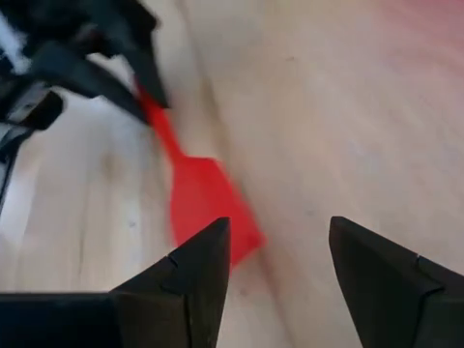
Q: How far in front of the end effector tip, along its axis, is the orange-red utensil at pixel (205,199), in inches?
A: Approximately 2.0 inches.
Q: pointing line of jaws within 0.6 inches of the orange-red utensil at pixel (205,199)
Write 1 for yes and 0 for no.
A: 0
